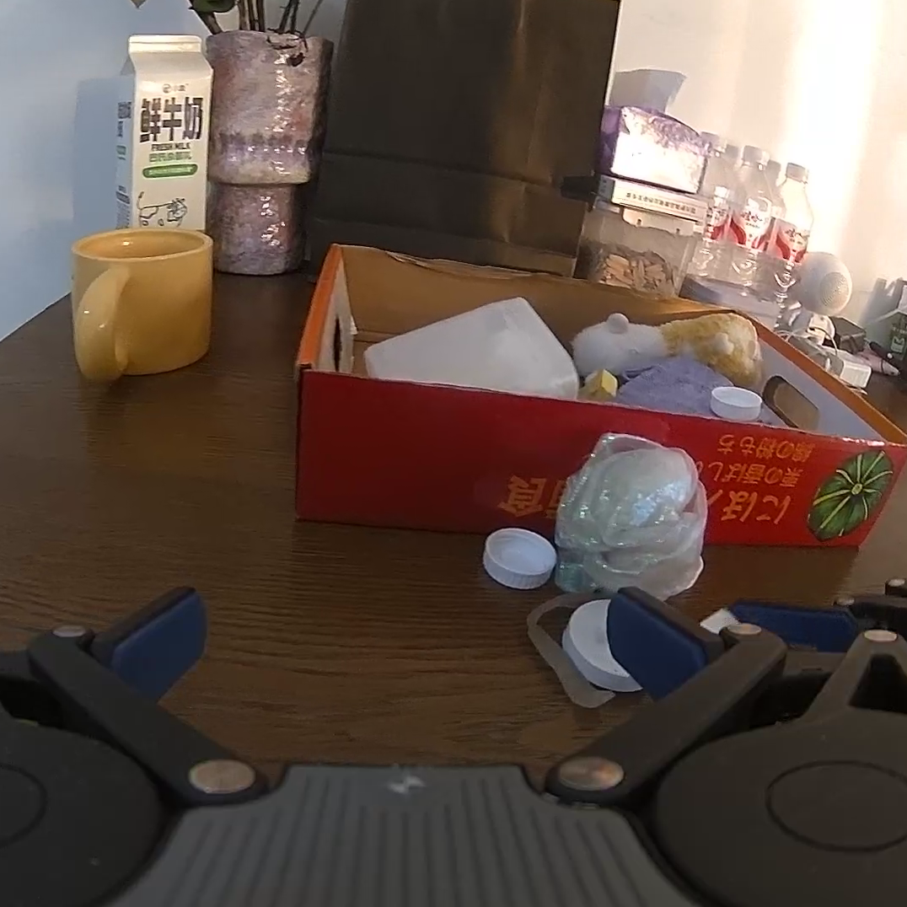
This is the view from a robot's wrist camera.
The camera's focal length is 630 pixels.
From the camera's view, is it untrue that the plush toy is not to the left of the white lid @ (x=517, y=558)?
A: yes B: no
B: no
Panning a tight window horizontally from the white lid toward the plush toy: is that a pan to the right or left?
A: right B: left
A: right
